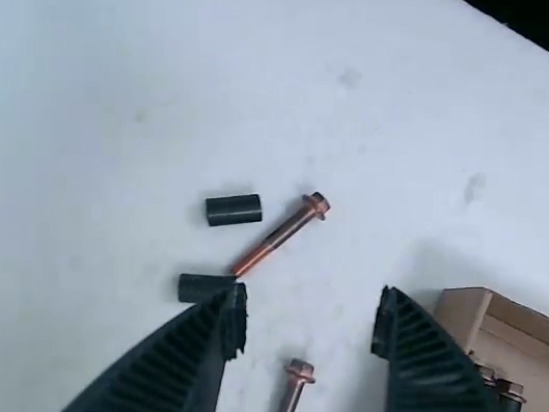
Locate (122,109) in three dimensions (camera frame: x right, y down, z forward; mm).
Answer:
(-95, -60, 298)

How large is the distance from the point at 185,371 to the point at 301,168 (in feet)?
0.704

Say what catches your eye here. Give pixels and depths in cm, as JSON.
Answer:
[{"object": "sleeves", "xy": [202, 287], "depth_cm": 26.9}]

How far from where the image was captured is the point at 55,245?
11.05 inches

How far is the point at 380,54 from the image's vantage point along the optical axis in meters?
0.316

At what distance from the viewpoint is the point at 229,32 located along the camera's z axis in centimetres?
31.1

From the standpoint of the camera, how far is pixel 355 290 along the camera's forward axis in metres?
0.290

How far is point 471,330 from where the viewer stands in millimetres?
237

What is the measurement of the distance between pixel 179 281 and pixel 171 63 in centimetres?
14.0

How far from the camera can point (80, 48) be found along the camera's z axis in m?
0.302

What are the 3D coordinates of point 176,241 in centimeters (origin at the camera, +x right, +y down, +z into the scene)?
(-6.0, 2.2, 28.6)

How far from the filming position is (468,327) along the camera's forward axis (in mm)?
239

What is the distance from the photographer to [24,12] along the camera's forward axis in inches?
11.95

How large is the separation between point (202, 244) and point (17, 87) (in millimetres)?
151

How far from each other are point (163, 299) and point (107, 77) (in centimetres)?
14.4
